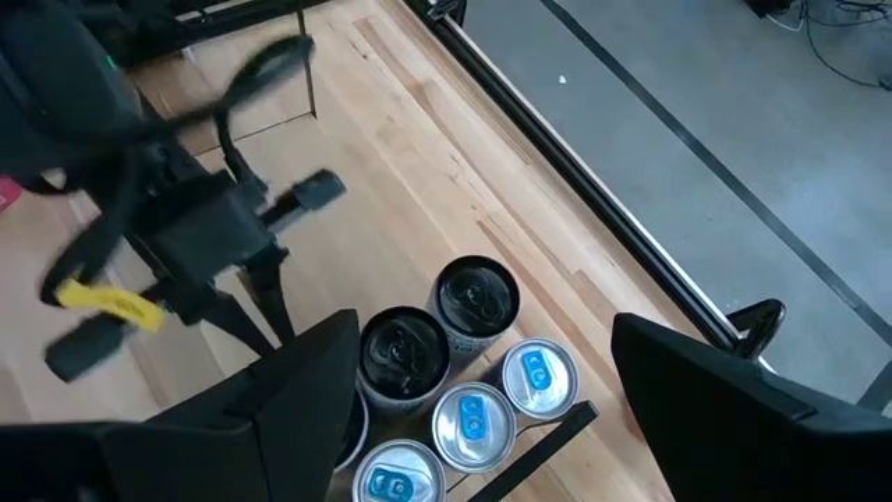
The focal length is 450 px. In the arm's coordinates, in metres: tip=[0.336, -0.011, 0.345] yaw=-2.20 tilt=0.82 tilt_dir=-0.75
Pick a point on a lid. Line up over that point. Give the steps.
Lid: pixel (471, 423)
Where the gripper would land: (433, 412)
Error right in the image ≈ 0.023 m
Error up in the image ≈ -0.006 m
Image right, in the arm's axes = (cos(yaw), sin(yaw)) = (cos(-2.20), sin(-2.20)) = (-0.589, -0.808)
Image up, in the arm's axes = (-sin(yaw), cos(yaw)) = (0.808, -0.589)
Move = error right * image right + error up * image up = 0.023 * (-0.589, -0.808) + (-0.006) * (0.808, -0.589) = (-0.018, -0.015) m
Target = tip + move = (0.336, -0.011) + (-0.018, -0.015) = (0.318, -0.026) m
Distance to move = sqrt((-0.018)^2 + (-0.015)^2) = 0.023 m
Lined up to begin with (within 0.02 m)? 0.023 >= 0.02, so no
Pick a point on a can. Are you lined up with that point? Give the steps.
Can: pixel (400, 474)
Where the gripper would land: (433, 412)
Error right in the image ≈ -0.018 m
Error up in the image ≈ -0.033 m
Image right, in the arm's axes = (cos(yaw), sin(yaw)) = (cos(-2.20), sin(-2.20)) = (-0.589, -0.808)
Image up, in the arm's axes = (-sin(yaw), cos(yaw)) = (0.808, -0.589)
Move = error right * image right + error up * image up = -0.018 * (-0.589, -0.808) + (-0.033) * (0.808, -0.589) = (-0.016, 0.034) m
Target = tip + move = (0.336, -0.011) + (-0.016, 0.034) = (0.320, 0.023) m
Distance to move = sqrt((-0.016)^2 + 0.034^2) = 0.038 m
Lined up (within 0.02 m)? 0.038 >= 0.02, so no
